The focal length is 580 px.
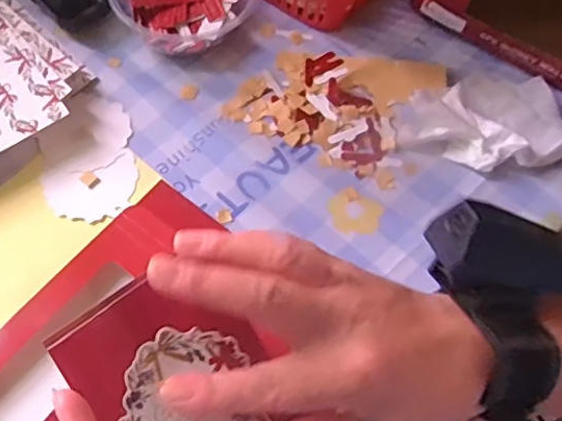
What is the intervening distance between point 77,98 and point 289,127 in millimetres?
165

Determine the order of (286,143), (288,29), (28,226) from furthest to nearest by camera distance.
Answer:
(288,29), (286,143), (28,226)

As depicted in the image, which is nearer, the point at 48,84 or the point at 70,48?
the point at 48,84

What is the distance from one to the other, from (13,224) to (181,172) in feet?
0.417

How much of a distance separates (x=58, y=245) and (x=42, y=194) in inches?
1.64

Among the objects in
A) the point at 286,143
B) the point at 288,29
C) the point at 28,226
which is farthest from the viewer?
the point at 288,29

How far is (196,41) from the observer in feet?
1.452

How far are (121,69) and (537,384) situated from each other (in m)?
0.342

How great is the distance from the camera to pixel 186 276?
0.243 meters

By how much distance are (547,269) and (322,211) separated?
15.1cm

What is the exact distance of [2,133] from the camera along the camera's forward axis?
14.90 inches

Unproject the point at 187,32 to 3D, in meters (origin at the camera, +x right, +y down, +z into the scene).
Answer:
(-0.076, -0.139, 0.449)

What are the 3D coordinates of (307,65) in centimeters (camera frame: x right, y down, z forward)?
(1.5, -11.5, 47.6)

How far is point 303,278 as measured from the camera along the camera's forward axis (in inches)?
10.51

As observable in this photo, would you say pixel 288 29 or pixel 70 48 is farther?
pixel 288 29

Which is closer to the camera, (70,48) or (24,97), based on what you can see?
(24,97)

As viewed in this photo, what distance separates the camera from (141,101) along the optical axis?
43.8 centimetres

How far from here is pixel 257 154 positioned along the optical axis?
1.420 ft

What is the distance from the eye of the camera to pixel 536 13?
0.604 metres

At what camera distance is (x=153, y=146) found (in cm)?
42.2

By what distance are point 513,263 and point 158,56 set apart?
296mm

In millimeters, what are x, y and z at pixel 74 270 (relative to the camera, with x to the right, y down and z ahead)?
(-139, 40, 366)

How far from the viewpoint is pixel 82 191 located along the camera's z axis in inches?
15.54
